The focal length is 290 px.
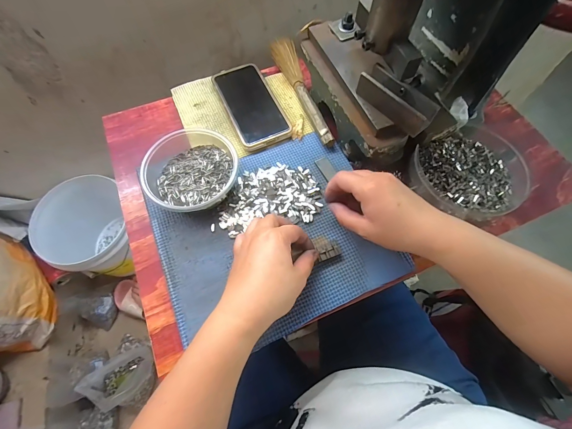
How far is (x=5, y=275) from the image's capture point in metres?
0.688

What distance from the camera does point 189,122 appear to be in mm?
432

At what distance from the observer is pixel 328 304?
12.92 inches

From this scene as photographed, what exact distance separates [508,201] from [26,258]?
1.047 metres

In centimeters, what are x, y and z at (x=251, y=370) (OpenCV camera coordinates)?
(-5.1, 23.0, 42.1)

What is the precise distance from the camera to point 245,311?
23.3 cm

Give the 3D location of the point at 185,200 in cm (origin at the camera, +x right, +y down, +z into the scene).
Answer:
(-12.2, -1.7, 34.8)

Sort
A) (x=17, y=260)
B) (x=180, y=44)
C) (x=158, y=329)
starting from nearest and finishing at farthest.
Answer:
(x=158, y=329), (x=180, y=44), (x=17, y=260)

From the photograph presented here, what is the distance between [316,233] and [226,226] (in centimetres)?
11.2

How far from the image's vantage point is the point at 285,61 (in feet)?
1.529

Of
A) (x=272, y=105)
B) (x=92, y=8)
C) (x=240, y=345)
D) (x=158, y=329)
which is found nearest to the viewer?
(x=240, y=345)

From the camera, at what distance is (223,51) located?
595 millimetres

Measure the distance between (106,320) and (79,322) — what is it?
3.10 inches

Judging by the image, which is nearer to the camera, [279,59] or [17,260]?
[279,59]

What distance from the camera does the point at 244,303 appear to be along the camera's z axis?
0.235 meters

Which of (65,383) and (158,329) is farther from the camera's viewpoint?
(65,383)

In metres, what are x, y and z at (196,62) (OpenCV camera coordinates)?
(-0.188, -0.319, 0.601)

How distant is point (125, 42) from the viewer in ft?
1.758

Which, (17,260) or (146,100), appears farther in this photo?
(17,260)

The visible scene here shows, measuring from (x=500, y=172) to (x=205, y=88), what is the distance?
17.69 inches

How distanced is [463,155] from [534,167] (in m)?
0.115

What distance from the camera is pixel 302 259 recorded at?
0.299 metres

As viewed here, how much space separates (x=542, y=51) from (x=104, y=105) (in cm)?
102.3
